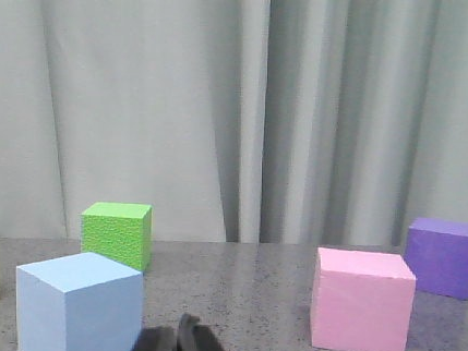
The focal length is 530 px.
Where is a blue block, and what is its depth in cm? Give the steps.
Pixel: (80, 302)
Edges: (16, 318), (141, 318)
Size in pixels = 141 - 16 = 125 px
True size ≈ 8.2 cm
Distance = focal length * true size / size in pixels = 530 * 8.2 / 125 = 34.8 cm
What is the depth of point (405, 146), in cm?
67.3
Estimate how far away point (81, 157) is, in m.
0.63
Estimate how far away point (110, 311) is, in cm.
33.8
